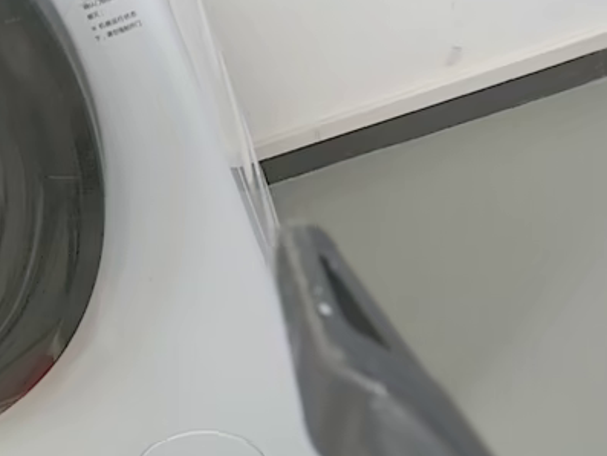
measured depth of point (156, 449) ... 62 centimeters.
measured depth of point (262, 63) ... 108 centimeters.
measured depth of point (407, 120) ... 116 centimeters.
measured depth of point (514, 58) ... 114 centimeters.
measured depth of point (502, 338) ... 83 centimeters.
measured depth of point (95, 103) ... 45 centimeters.
